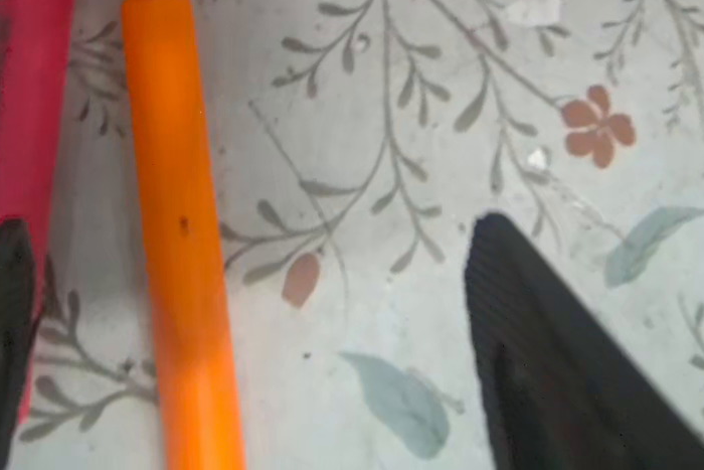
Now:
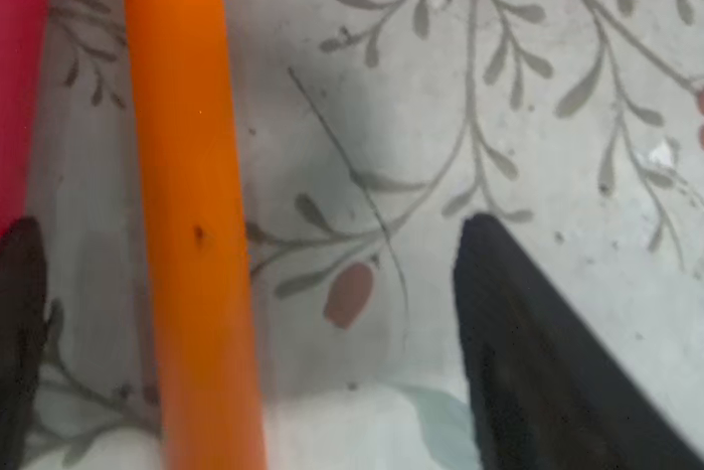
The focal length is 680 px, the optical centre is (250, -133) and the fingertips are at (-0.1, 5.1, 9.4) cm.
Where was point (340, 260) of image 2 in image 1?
[294, 251]
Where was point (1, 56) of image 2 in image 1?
[33, 99]
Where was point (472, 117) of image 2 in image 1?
[390, 134]
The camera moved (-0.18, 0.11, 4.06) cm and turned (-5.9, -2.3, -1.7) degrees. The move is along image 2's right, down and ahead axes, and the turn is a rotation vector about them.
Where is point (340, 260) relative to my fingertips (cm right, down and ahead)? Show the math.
Same point in image 1: (294, 251)
Lens distortion: small
Corrected for the turn = (294, 251) rotated by (5.9, 2.3, 1.7) degrees = (309, 166)
Shift in y = 166 − 260 = -94 px
Pixels from centre = 166 − (-133) = 299 px
Depth = (focal length × move down − pixels from centre × move ahead) / shift = (680 × 0.11 − 299 × 4.06) / (-94) = (74.8 − 1213.94) / (-94) = -1139.14 / (-94) = 12.1 cm
Right of the camera ≈ 1.6 cm
Down from the camera ≈ 6.5 cm
From the fingertips = (right, down, depth) − fingertips = (1.6, 6.5, 12.1) − (-0.1, 5.1, 9.4) = (1.7, 1.4, 2.7) cm
If I closed now, would that point be between the fingertips? no
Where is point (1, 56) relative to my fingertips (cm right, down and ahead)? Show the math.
Same point in image 1: (33, 99)
Lens distortion: small
Corrected for the turn = (33, 99) rotated by (5.9, 2.3, 1.7) degrees = (63, 15)
Shift in x = 63 − 1 = 62 px
Pixels from centre = 63 − 250 = -187 px
Depth = (focal length × move right − pixels from centre × move ahead) / shift = (680 × (-0.18) − (-187) × 4.06) / 62 = (-122.4 − (-759.22)) / 62 = 636.82 / 62 = 10.3 cm
Right of the camera ≈ -3.8 cm
Down from the camera ≈ 2.7 cm
From the fingertips = (right, down, depth) − fingertips = (-3.8, 2.7, 10.3) − (-0.1, 5.1, 9.4) = (-3.7, -2.4, 0.9) cm
If I closed now, would that point be between the fingertips? no
